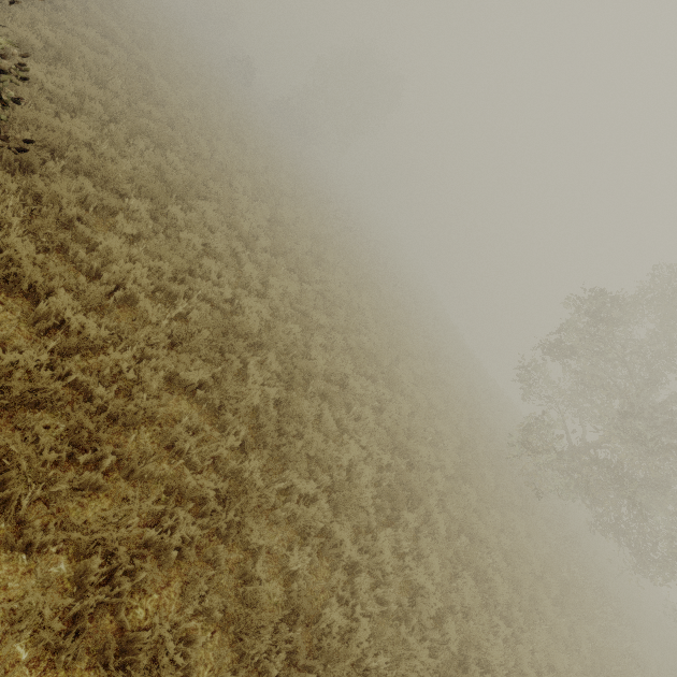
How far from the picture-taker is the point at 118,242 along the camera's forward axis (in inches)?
232

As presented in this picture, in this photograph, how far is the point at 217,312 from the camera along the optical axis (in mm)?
6806

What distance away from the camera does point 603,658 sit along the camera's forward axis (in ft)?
34.7

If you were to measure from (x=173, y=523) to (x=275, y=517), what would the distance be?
166cm

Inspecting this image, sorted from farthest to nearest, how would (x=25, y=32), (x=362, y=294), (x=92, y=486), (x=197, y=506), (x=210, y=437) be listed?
1. (x=362, y=294)
2. (x=25, y=32)
3. (x=210, y=437)
4. (x=197, y=506)
5. (x=92, y=486)

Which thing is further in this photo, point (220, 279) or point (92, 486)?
point (220, 279)

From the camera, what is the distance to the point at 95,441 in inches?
148

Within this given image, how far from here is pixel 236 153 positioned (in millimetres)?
16239

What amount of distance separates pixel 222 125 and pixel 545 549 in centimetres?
2334

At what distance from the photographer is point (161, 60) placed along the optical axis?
618 inches

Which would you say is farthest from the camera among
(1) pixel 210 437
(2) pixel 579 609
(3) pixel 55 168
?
(2) pixel 579 609

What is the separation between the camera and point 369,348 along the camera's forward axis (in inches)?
473

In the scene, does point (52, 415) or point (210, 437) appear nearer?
point (52, 415)

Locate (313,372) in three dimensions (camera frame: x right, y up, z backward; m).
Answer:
(-0.58, -0.78, -7.94)

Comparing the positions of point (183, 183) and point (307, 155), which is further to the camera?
point (307, 155)

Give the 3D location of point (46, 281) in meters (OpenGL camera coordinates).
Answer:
(-3.85, 0.76, -4.52)

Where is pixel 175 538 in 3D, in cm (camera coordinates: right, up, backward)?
(-177, -218, -373)

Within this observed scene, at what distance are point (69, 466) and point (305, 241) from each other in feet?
43.3

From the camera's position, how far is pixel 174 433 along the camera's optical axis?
14.8 feet

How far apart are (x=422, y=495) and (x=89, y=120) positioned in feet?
38.5

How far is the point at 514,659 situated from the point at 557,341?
14.0 metres

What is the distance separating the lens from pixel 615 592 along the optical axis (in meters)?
15.2

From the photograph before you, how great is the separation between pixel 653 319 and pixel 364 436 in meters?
17.9
